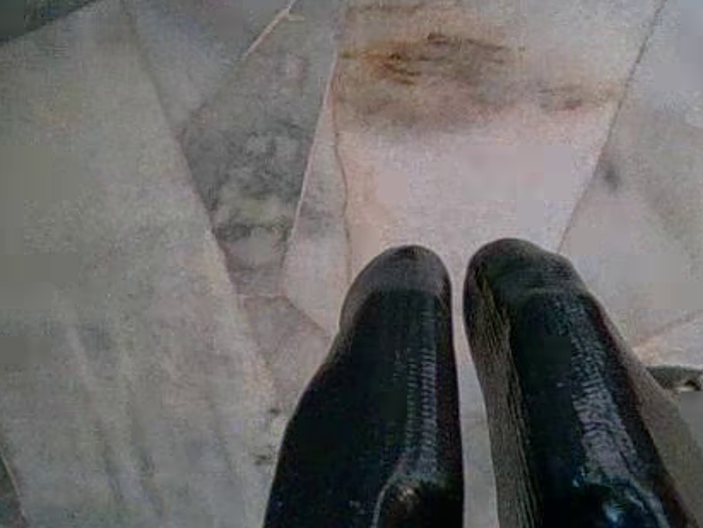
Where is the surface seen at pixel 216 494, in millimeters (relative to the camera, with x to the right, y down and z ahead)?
(-130, 223, 695)

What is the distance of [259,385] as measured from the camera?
26.58 inches

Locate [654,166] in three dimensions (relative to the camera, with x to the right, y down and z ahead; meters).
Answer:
(0.270, -0.087, 0.591)

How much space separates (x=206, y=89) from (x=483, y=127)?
0.862 ft

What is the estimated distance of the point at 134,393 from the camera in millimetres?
699

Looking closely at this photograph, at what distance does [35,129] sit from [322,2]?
308 millimetres

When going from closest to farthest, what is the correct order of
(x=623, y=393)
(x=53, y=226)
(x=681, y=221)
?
(x=623, y=393)
(x=681, y=221)
(x=53, y=226)

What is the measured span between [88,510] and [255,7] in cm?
51.8

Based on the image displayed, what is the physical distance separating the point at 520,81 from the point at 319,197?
21.4 cm

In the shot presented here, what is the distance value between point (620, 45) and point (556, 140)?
0.103 meters

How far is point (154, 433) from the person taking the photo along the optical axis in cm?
70.0

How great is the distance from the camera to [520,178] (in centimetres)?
61.3

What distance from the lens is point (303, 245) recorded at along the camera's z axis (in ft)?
2.140

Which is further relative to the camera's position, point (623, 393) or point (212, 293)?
point (212, 293)

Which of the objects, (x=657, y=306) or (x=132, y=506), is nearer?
(x=657, y=306)

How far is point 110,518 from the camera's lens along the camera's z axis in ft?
2.349

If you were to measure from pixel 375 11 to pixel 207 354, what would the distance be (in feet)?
1.185

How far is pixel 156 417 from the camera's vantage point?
69.8 cm

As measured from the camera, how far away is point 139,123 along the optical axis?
0.672 m

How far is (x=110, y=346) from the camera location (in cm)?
69.8

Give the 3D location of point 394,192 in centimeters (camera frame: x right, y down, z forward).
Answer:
(4.0, -6.6, 63.3)

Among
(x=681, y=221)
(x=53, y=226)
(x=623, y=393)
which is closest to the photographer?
(x=623, y=393)

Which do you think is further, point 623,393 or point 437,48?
point 437,48
